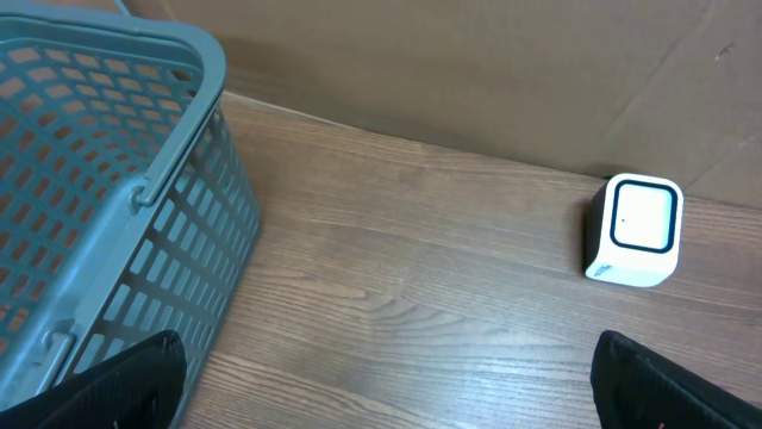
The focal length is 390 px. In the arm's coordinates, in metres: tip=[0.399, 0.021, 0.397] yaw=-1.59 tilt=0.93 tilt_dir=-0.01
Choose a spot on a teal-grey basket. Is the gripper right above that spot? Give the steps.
Teal-grey basket: at (131, 210)
Going straight down, the gripper lands at: (382, 402)
Gap right in the image ≈ -0.181 m
Gap up in the image ≈ 0.115 m
Image right, in the arm's axes = (cos(yaw), sin(yaw)) = (cos(-1.59), sin(-1.59)) = (-0.019, -1.000)
Image up, in the arm's axes = (-sin(yaw), cos(yaw)) = (1.000, -0.019)
Move = gap right × image right + gap up × image up = -0.181 × (-0.019, -1.000) + 0.115 × (1.000, -0.019) = (0.118, 0.179) m
New position = tip + move = (0.399, 0.021) + (0.118, 0.179) = (0.517, 0.200) m
Distance to move = √(0.118² + 0.179²) = 0.214 m
Lined up (within 0.02 m)? 0.214 ≥ 0.02, so no
